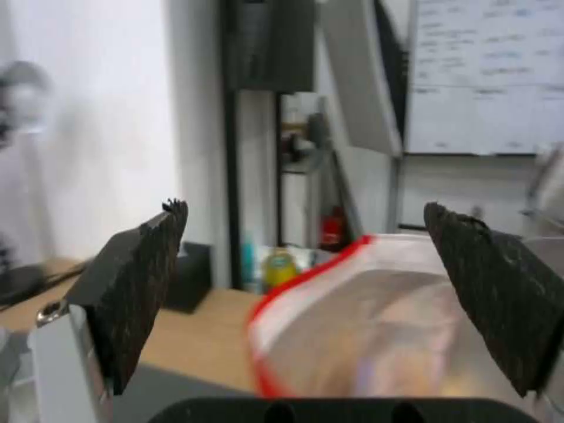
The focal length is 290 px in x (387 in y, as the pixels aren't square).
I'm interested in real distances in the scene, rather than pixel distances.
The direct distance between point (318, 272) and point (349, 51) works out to 4.8ft.
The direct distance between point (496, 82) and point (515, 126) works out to 1.0ft.
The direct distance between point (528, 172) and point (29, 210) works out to 10.6ft.
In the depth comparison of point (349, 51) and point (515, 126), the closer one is point (349, 51).
